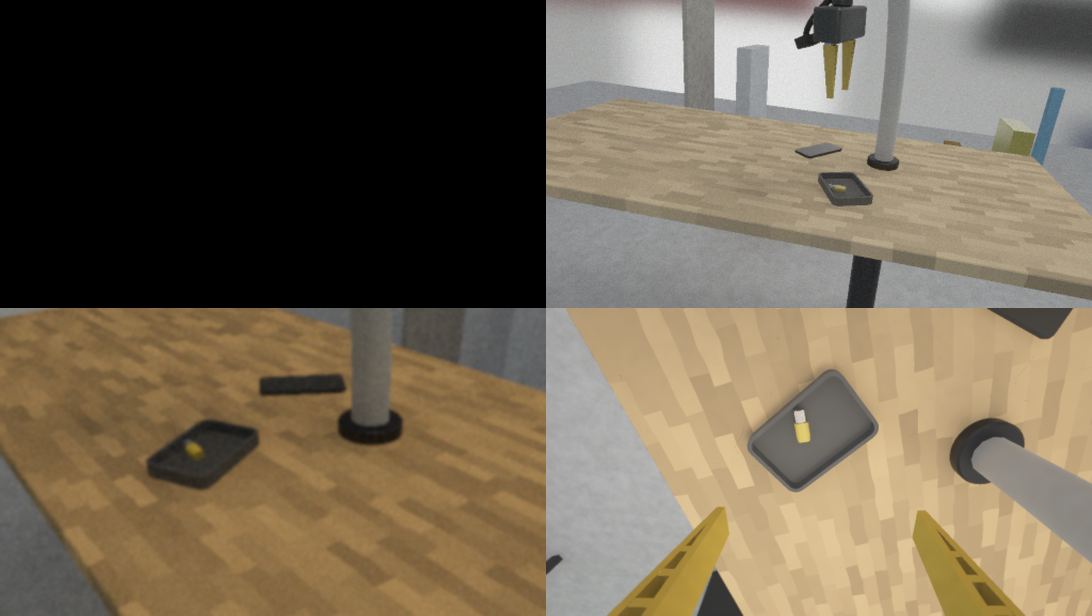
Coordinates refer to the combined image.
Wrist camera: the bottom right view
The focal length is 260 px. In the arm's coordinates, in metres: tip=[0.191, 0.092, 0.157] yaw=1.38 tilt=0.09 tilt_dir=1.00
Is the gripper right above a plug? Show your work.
Plug: pixel (801, 426)
Going straight down, the gripper lands at: (807, 402)
Offset right in the picture ≈ -0.007 m
Offset up in the picture ≈ -0.026 m
Picture right, in the arm's axes = (cos(yaw), sin(yaw)) = (cos(1.38), sin(1.38)) = (0.190, 0.982)
Picture up, in the arm's axes = (-sin(yaw), cos(yaw)) = (-0.982, 0.190)
Move = offset right × picture right + offset up × picture up = -0.007 × (0.190, 0.982) + (-0.026) × (-0.982, 0.190) = (0.024, -0.012) m
New position = tip + move = (0.191, 0.092) + (0.024, -0.012) = (0.215, 0.080) m
Length of the move = √(0.024² + (-0.012)²) = 0.027 m
Lined up (within 0.02 m)? 0.027 ≥ 0.02, so no
